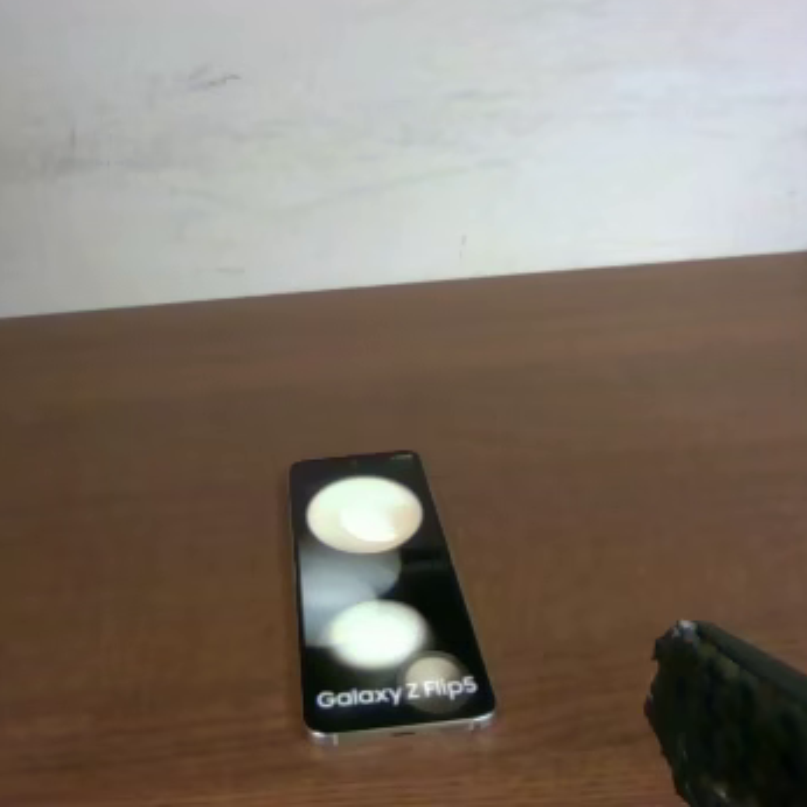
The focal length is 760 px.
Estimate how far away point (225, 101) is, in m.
0.553
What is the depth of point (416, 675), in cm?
28.8
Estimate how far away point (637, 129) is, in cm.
57.5
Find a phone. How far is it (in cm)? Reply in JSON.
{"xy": [395, 679], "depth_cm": 28.7}
